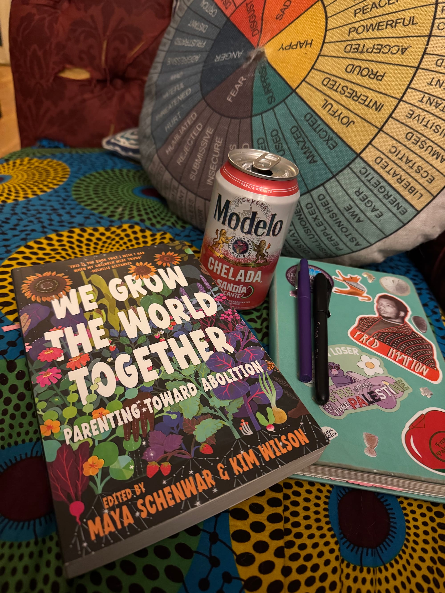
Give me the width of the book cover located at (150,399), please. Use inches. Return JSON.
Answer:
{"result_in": 6}
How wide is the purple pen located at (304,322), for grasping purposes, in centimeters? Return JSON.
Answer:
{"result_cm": 1}
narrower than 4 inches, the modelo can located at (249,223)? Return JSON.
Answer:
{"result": true}
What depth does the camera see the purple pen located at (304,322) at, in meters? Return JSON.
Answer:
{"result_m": 0.32}
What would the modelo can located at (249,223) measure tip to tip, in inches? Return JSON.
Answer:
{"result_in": 5}
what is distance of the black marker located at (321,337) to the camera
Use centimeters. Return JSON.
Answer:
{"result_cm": 31}
